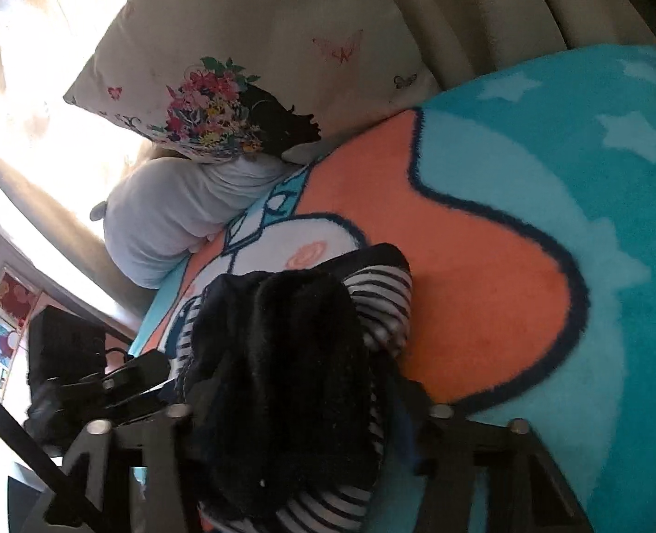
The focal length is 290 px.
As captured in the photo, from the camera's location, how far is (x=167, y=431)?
0.190ft

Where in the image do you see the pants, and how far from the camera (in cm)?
(293, 378), 8.4 cm

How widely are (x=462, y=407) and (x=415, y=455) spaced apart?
42 mm

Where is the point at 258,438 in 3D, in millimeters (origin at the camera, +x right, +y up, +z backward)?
(-19, -48, -69)

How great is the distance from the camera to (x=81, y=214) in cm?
52.9

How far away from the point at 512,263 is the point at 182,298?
1.309 feet

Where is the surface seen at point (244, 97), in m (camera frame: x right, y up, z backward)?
(-0.070, 0.149, -0.212)

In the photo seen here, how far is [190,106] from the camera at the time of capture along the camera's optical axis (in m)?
0.217

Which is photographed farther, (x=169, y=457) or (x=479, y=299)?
(x=479, y=299)

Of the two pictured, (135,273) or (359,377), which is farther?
(135,273)

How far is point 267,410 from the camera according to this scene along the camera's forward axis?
0.075 meters

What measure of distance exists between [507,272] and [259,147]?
262 millimetres

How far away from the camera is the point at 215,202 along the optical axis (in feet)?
1.158

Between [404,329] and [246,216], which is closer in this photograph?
[404,329]

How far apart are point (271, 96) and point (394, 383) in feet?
0.768

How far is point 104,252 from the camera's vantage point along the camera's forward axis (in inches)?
22.86

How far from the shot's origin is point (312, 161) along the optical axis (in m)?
0.308

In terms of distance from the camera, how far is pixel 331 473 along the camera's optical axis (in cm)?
7.2
